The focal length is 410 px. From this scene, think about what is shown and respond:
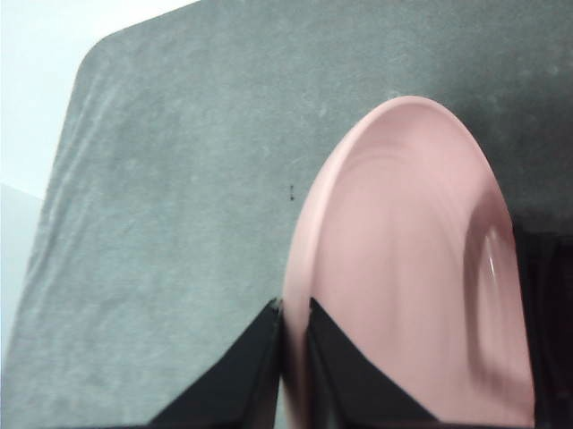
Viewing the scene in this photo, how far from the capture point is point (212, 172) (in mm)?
429

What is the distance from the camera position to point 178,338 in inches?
14.85

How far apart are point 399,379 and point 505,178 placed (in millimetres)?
182

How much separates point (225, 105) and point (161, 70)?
5.27 inches

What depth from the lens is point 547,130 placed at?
299 mm

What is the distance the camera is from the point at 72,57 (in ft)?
2.05

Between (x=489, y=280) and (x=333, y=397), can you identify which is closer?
(x=333, y=397)

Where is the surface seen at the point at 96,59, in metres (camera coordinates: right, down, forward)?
(-0.292, -0.231, 0.606)

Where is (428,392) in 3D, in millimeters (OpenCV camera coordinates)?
(68, 89, 204)

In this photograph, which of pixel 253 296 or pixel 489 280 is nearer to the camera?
pixel 489 280

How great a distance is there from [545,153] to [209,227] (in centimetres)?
29.3

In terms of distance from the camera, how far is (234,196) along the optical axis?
406mm

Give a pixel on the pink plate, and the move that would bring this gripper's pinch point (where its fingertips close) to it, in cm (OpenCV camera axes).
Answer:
(407, 268), offset (5.8, -0.2, 8.7)

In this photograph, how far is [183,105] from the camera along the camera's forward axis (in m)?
0.48

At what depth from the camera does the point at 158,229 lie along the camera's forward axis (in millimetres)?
435

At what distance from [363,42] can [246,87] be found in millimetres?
133

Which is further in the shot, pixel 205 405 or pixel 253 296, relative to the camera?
pixel 253 296

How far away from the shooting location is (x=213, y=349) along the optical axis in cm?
35.8
